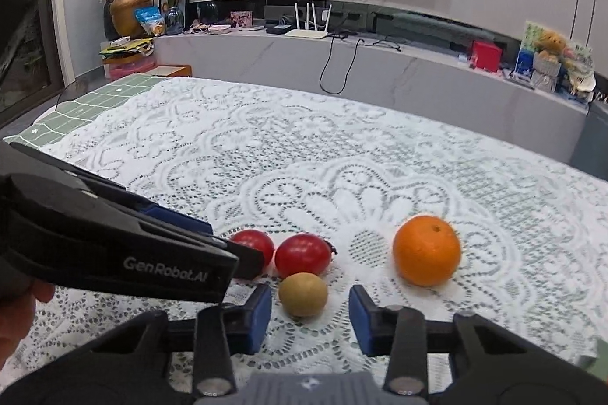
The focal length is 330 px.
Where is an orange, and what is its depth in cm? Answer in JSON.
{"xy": [427, 250], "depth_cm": 19.0}
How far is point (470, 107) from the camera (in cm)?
126.5
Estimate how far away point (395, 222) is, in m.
0.26
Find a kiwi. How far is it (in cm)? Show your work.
Location: (303, 294)
Edge pixels: (303, 272), (303, 318)
Size in pixels = 318 - 272 = 46 px
True size ≈ 2.7 cm
Depth = focal length * true size / size in pixels = 330 * 2.7 / 46 = 19.4 cm
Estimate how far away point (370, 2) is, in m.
1.37
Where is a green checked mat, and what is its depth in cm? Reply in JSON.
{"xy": [93, 104], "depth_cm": 47.6}
